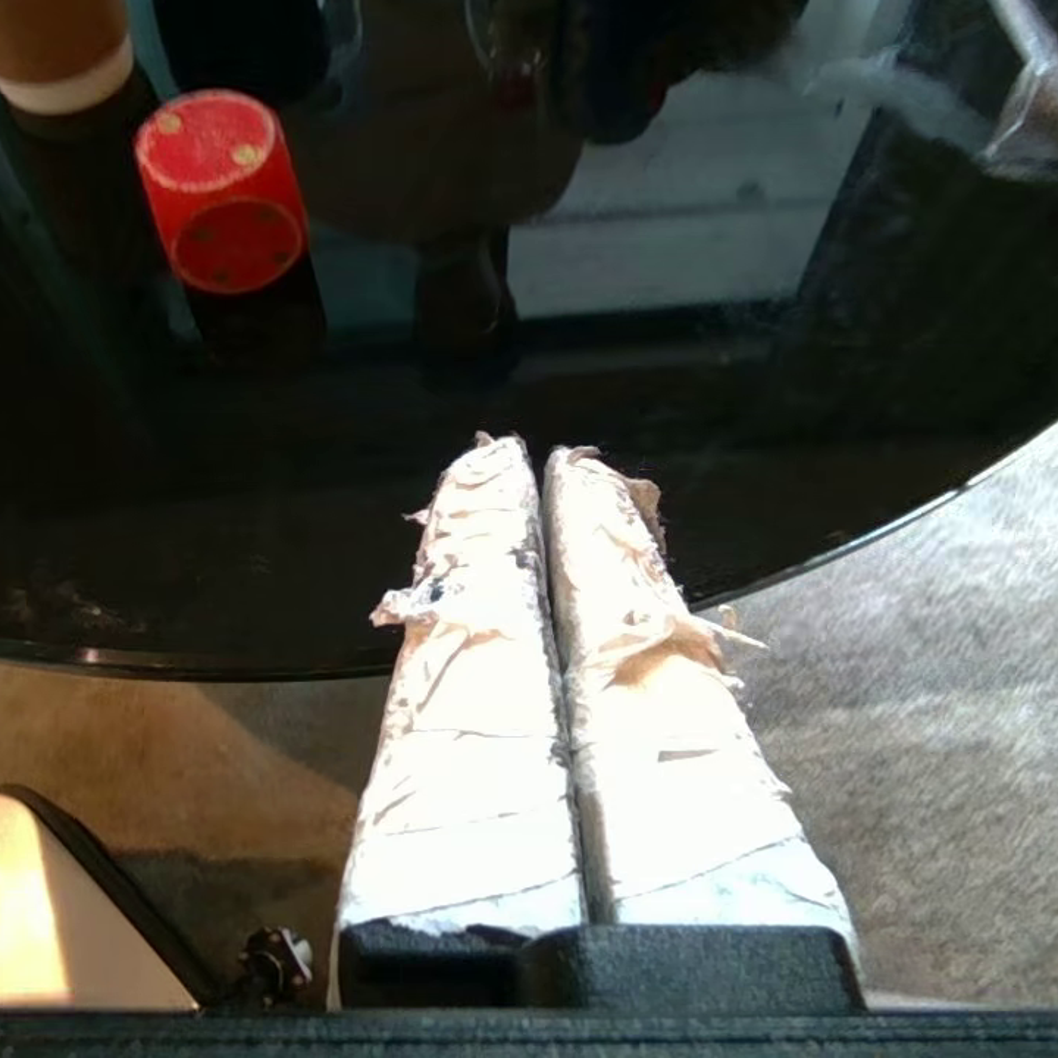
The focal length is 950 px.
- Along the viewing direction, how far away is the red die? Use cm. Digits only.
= 29.2
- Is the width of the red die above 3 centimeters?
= Yes.
